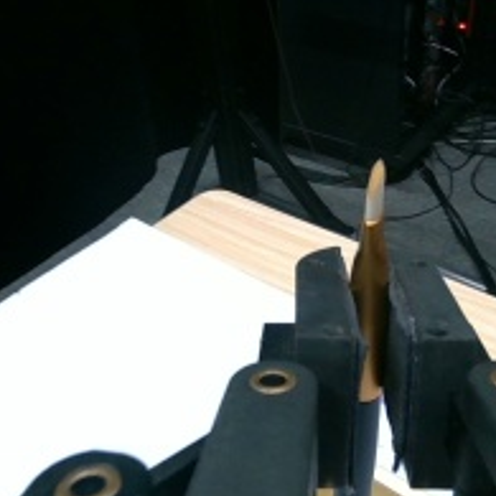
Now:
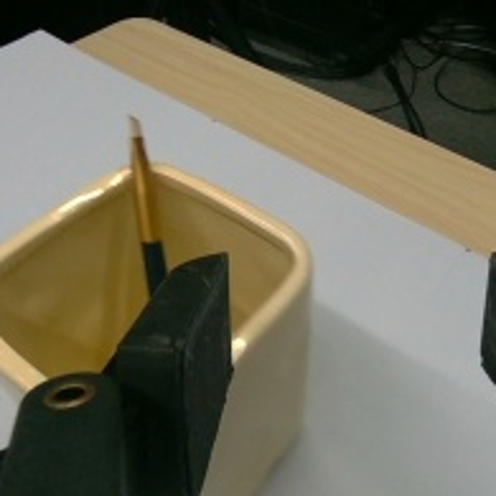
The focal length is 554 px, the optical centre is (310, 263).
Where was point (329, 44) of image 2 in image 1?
[366, 155]
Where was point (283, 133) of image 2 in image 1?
hidden
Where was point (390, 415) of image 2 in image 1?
out of view
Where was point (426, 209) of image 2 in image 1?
out of view
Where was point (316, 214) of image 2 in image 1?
hidden
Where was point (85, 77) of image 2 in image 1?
[177, 263]
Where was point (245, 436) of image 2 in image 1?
out of view
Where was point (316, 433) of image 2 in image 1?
out of view
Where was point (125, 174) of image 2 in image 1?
hidden
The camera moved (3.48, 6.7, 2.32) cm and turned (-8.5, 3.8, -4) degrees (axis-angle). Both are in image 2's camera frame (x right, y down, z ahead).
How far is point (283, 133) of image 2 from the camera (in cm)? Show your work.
In image 1: hidden, so can't triangulate
Depth by eye ≈ 41.9 cm
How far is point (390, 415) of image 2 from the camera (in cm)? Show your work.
In image 1: out of view, so can't triangulate
Depth by eye ≈ 25.0 cm
